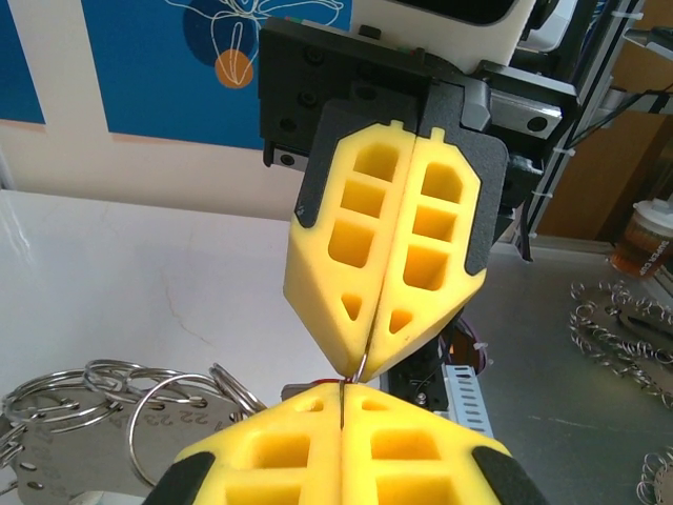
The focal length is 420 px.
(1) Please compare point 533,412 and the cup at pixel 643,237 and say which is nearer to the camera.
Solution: point 533,412
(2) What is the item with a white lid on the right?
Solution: A drink cup
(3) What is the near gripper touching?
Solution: Its fingertips are at a small, thin metal piece that also meets the tips of the other yellow gripper.
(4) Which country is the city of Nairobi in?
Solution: Kenya
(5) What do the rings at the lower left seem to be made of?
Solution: They seem to be made of shiny metal.
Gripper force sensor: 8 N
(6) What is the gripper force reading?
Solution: 8 N
